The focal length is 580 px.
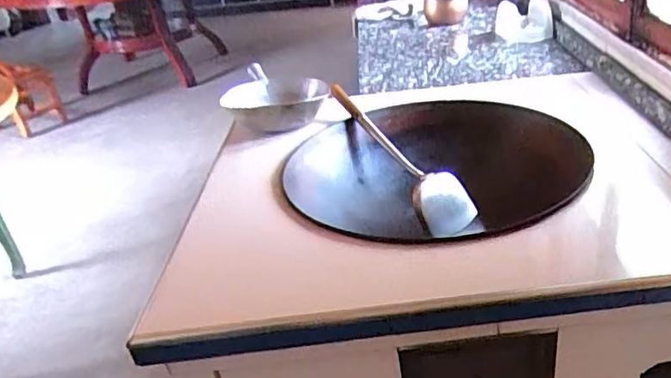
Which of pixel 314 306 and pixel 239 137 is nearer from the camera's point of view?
pixel 314 306

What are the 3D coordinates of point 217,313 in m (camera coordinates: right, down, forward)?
(-0.154, 0.166, 0.788)

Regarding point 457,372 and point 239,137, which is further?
point 239,137

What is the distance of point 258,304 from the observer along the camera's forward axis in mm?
788

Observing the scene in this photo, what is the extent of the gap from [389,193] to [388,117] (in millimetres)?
211

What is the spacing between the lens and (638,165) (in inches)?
41.76

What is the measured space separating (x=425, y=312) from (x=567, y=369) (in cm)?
29.4

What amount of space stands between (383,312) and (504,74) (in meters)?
0.974

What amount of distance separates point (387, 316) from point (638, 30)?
905 mm

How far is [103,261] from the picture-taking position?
8.718 ft

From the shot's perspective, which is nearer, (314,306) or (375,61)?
(314,306)

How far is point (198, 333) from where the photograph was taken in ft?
2.525

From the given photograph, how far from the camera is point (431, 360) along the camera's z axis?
86.5cm

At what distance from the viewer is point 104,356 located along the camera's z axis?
2.098 m

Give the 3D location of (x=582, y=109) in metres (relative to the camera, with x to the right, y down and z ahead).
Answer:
(0.530, -0.173, 1.203)

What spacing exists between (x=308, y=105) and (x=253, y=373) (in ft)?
1.975

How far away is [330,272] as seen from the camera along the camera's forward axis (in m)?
0.847

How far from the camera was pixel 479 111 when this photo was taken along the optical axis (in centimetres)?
133.2

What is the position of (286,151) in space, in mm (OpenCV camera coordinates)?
(-103, -80, 1300)

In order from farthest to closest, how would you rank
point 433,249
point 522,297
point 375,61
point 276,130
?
point 375,61 → point 276,130 → point 433,249 → point 522,297

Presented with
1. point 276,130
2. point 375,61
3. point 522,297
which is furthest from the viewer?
point 375,61

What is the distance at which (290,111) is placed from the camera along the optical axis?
1281mm

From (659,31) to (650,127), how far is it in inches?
8.49
